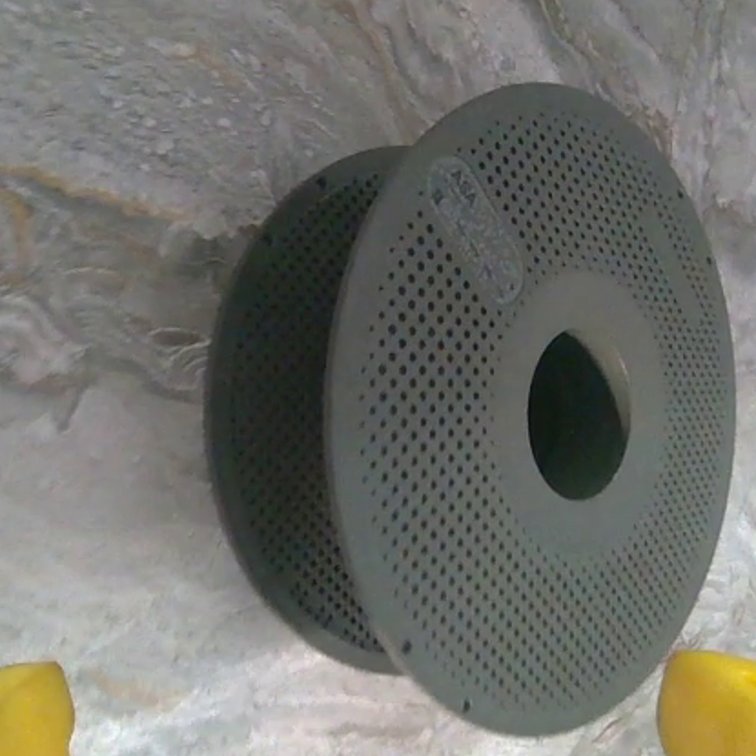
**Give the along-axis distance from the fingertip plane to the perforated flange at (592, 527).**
Approximately 0.12 meters

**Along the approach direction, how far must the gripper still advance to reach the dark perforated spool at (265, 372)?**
Approximately 0.14 meters

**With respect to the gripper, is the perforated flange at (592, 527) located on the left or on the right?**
Right

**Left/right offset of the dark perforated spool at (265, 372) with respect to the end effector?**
0.03 meters to the left

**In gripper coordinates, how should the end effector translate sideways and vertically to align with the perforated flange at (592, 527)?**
0.07 meters to the right, 0.05 meters down

